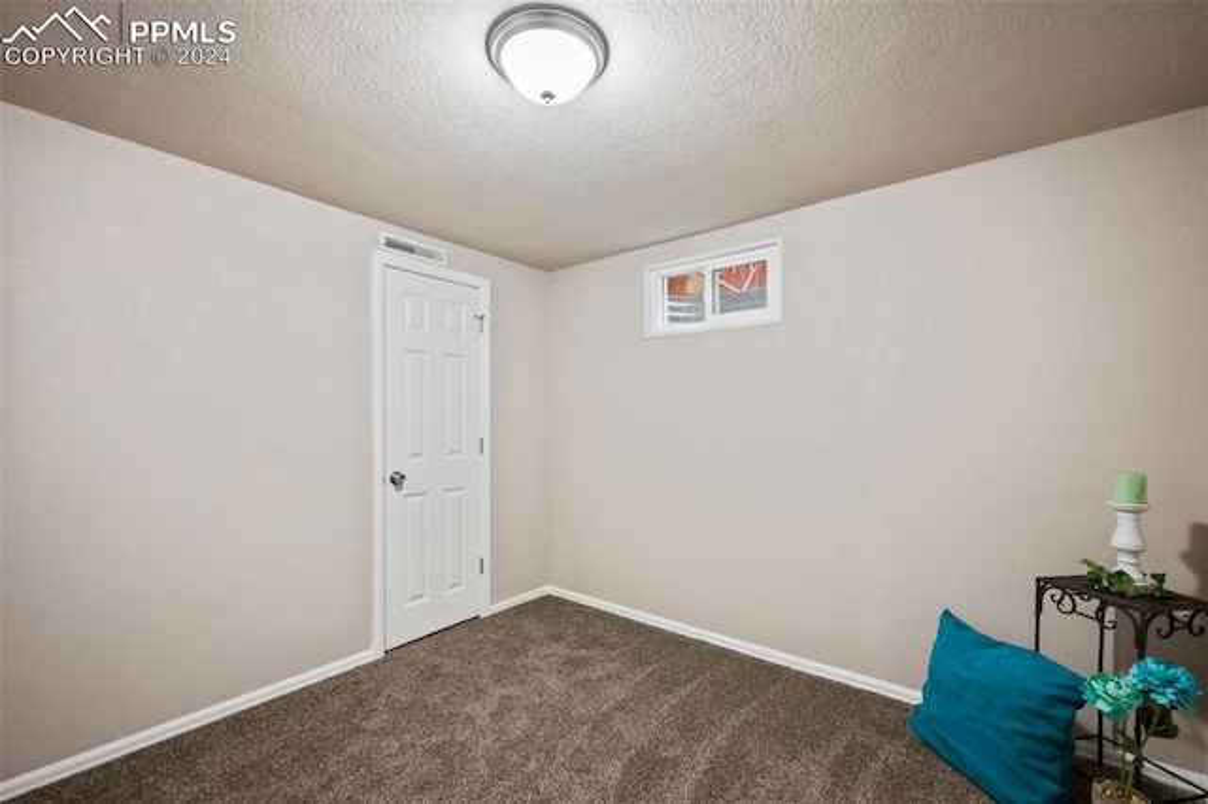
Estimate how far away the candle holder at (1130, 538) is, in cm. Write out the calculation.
Endpoints: (1137, 503), (1139, 584)
Physical size: about 28.6 cm
Size in the image = sqrt((1139 - 1137)^2 + (584 - 503)^2) = 81 px
Focal length: about 510 px
Distance from the camera = focal length * physical size / size in the image = 510 * 28.6 / 81 = 180.1 cm
